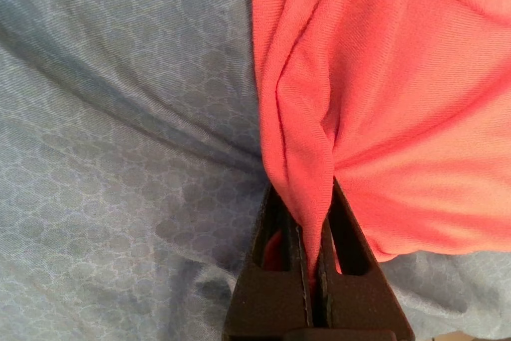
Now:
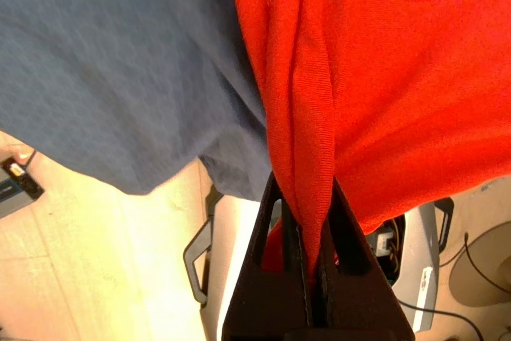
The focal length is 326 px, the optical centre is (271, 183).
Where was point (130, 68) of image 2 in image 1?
[109, 291]
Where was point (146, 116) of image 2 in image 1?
[120, 337]
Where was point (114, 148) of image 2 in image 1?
[73, 338]
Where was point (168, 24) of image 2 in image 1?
[166, 252]
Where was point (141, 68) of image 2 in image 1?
[124, 292]
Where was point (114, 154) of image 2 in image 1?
out of view
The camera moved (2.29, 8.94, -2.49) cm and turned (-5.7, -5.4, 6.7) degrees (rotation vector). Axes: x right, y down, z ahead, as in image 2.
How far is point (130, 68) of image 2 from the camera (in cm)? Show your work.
Match in image 1: (109, 291)
Lens distortion: small
Corrected for the turn = (109, 291) rotated by (5.7, 5.4, -6.7) degrees = (160, 268)
Disparity in y = 268 − 68 = 200 px
Pixels from centre = 268 − 183 = 85 px
Depth = (focal length × move down − pixels from centre × move ahead) ÷ disparity = (326 × 8.94 − 85 × (-2.49)) ÷ 200 = (2914.44 − (-211.65)) ÷ 200 = 3126.09 ÷ 200 = 15.6 cm
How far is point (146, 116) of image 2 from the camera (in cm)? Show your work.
Match in image 1: (120, 337)
Lens distortion: small
Corrected for the turn = (120, 337) rotated by (5.7, 5.4, -6.7) degrees = (177, 308)
Disparity in y = 308 − 116 = 192 px
Pixels from centre = 308 − 183 = 125 px
Depth = (focal length × move down − pixels from centre × move ahead) ÷ disparity = (326 × 8.94 − 125 × (-2.49)) ÷ 192 = (2914.44 − (-311.25)) ÷ 192 = 3225.69 ÷ 192 = 16.8 cm
